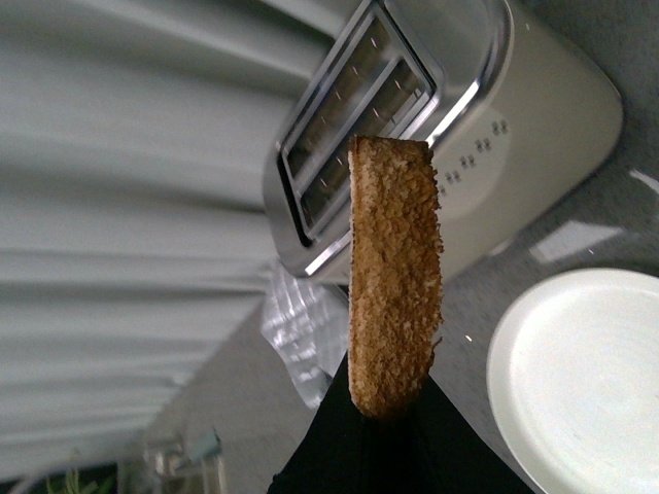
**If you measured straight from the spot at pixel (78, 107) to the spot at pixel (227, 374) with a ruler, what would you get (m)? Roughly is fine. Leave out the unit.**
0.65

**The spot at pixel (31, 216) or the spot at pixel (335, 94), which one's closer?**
spot at pixel (335, 94)

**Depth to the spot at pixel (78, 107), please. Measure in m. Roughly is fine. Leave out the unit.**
0.36

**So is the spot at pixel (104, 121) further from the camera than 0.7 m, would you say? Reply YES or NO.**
NO.

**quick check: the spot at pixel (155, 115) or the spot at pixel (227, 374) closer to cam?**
spot at pixel (155, 115)

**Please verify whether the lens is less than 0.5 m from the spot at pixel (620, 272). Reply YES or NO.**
YES.

